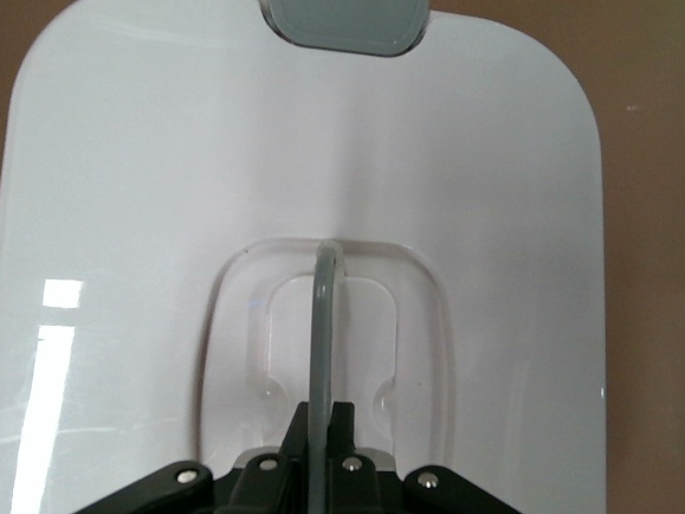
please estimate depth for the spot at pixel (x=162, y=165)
18.6 centimeters

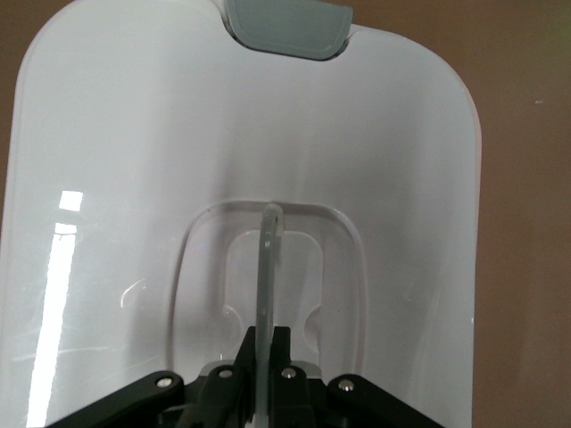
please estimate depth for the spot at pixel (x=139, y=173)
20.4 centimeters

